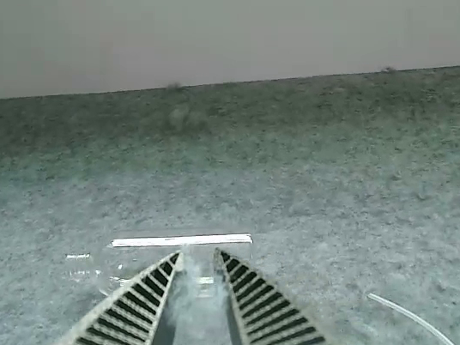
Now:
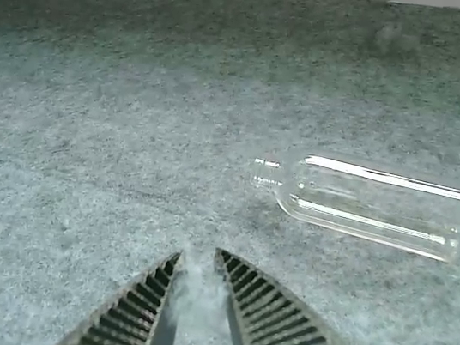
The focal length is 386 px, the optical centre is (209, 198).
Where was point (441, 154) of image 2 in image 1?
[237, 203]
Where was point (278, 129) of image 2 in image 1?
[99, 218]
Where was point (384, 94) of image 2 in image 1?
[186, 164]
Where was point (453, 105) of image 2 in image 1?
[241, 160]
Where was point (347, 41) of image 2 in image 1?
[150, 126]
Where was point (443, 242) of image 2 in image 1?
hidden
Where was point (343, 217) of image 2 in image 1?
hidden
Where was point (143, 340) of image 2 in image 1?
on the gripper
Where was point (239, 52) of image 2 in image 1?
[54, 156]
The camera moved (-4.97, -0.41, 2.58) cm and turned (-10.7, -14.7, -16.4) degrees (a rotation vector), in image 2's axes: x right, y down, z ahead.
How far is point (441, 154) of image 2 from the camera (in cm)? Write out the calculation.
Match in image 1: (237, 203)
Lens distortion: small
With the camera's turn undone = (237, 203) rotated by (10.7, 14.7, 16.4) degrees = (349, 152)
Disparity in x = 349 - 441 = -92 px
Pixels from centre = 349 - 209 = 140 px
Depth = (focal length · move right - pixels from centre · move ahead) / disparity = (386 · (-4.97) - 140 · 2.58) / (-92) = (-1918.42 - 361.2) / (-92) = -2279.62 / (-92) = 24.8 cm
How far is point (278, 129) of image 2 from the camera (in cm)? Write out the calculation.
Match in image 1: (99, 218)
Lens distortion: small
With the camera's turn undone = (99, 218) rotated by (10.7, 14.7, 16.4) degrees = (208, 129)
Disparity in x = 208 - 278 = -70 px
Pixels from centre = 208 - 209 = -1 px
Depth = (focal length · move right - pixels from centre · move ahead) / disparity = (386 · (-4.97) - (-1) · 2.58) / (-70) = (-1918.42 - (-2.58)) / (-70) = -1915.84 / (-70) = 27.4 cm
